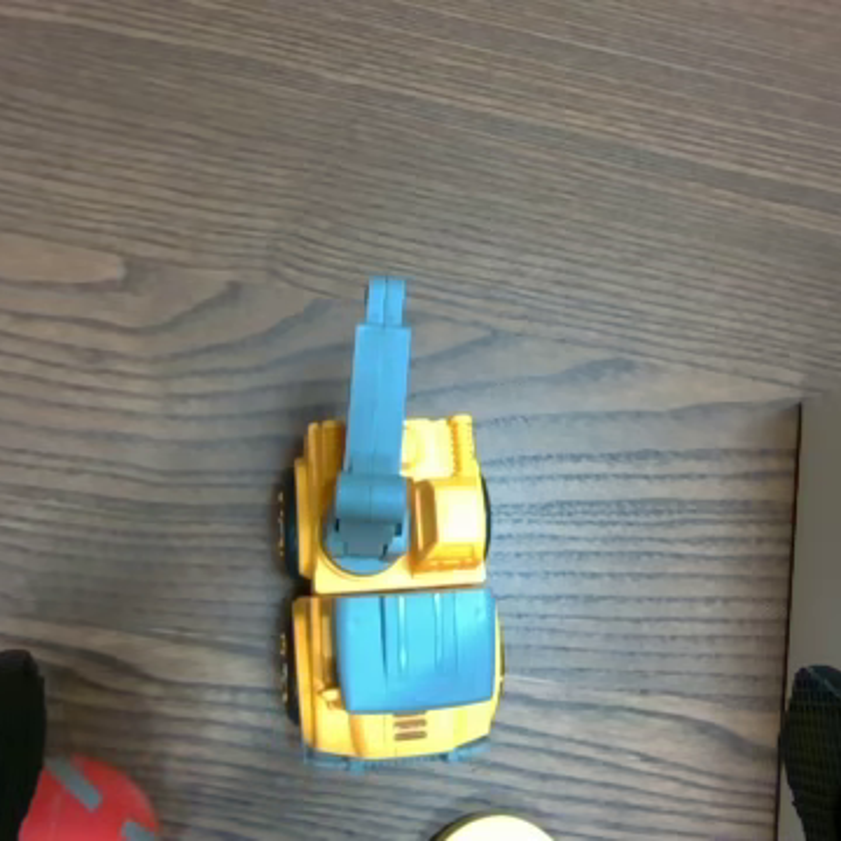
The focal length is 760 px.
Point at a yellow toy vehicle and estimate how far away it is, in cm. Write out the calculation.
Position in the image: (393, 645)
Endpoints: (387, 279), (393, 757)
Size in pixels = sqrt((393 - 387)^2 + (757 - 279)^2) = 478 px
True size ≈ 12.6 cm
Distance from the camera = focal length * true size / size in pixels = 760 * 12.6 / 478 = 20.0 cm
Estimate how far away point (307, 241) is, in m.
0.276
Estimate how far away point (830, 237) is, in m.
0.319
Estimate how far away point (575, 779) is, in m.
0.250
